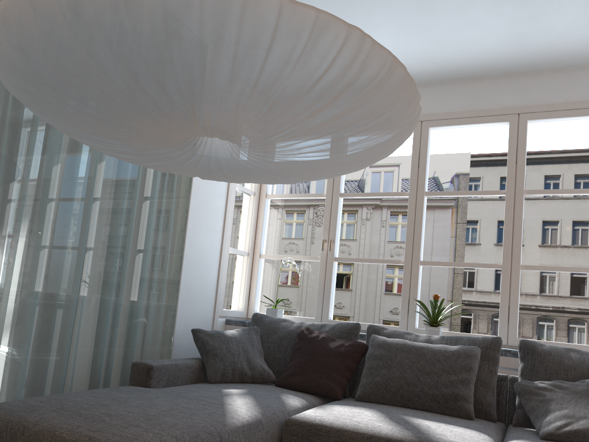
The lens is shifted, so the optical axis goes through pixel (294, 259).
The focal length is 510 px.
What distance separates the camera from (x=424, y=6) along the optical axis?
3.03 m

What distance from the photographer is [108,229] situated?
294cm

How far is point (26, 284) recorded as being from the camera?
97.8 inches

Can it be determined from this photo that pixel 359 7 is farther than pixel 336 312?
No

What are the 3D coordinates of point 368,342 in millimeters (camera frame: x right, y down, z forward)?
(479, 533, 3270)

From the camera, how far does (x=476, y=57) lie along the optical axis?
3.54 m

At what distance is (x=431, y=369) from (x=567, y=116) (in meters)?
2.05

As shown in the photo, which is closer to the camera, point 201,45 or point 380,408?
point 201,45

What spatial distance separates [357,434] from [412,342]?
90 centimetres

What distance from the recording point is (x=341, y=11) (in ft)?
10.4

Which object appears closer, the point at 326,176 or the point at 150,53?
the point at 150,53

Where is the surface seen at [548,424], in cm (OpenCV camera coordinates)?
(120, 78, 240)

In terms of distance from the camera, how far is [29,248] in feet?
8.17

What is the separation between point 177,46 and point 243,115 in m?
0.29

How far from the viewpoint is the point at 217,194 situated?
12.8ft

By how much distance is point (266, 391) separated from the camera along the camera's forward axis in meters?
2.96

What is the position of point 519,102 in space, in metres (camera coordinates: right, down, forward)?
(1.62, -1.13, 3.66)

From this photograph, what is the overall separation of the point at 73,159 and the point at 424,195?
2.44 metres

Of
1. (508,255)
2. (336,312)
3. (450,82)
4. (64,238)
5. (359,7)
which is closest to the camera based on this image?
(64,238)

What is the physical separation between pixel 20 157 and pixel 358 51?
185 cm

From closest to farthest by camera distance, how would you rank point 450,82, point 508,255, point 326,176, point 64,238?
point 326,176, point 64,238, point 508,255, point 450,82

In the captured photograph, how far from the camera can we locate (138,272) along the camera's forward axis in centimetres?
318

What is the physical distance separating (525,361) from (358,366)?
3.29 feet
